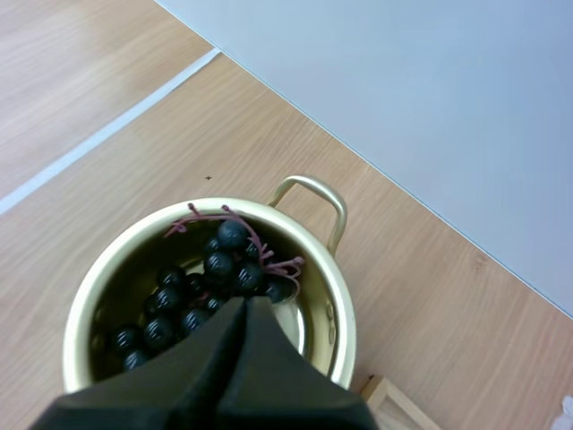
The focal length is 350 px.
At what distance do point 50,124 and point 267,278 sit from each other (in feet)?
0.86

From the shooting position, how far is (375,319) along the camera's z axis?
0.912 ft

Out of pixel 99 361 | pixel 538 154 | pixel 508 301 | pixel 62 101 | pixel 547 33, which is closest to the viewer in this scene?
pixel 99 361

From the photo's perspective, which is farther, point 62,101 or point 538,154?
point 538,154

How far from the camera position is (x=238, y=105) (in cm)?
34.8

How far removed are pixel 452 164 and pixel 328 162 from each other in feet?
0.41

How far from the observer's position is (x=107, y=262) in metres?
0.21

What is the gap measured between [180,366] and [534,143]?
420mm

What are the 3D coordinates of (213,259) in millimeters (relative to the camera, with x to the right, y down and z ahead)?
(-47, 26, 218)

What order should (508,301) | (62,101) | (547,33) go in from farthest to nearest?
(547,33)
(62,101)
(508,301)

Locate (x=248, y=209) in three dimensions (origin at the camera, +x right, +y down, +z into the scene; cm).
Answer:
(-2.6, -0.6, 22.5)

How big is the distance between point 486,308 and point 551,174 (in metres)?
0.17

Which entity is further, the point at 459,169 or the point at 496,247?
the point at 459,169

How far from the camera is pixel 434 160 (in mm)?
341

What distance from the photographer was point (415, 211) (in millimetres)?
318

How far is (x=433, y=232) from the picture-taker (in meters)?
0.31

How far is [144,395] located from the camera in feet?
0.17

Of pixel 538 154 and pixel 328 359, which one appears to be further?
pixel 538 154

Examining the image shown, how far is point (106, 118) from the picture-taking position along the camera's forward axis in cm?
32.9

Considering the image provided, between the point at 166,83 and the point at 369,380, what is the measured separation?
0.33 metres

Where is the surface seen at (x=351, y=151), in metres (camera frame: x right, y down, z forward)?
(0.061, -0.065, 0.338)

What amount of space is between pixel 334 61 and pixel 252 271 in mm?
273

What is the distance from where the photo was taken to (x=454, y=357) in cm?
27.1
